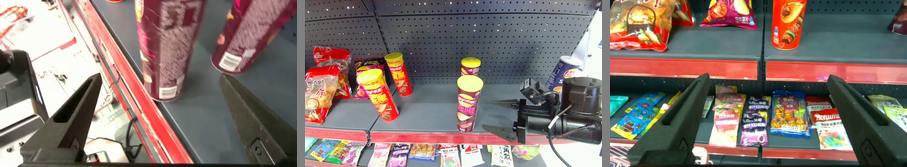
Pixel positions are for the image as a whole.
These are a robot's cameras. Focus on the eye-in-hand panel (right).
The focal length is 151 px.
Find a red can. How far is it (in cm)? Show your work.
Location: (788, 23)
Endpoints: (772, 23), (802, 25)
Size in the image = √((802 - 772)² + (25 - 23)²) = 30 px
Real size ≈ 6.3 cm
Depth = focal length × real size / size in the image = 151 × 6.3 / 30 = 31.7 cm
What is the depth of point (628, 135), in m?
0.637
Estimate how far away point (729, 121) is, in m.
0.630
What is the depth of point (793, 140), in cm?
60.1
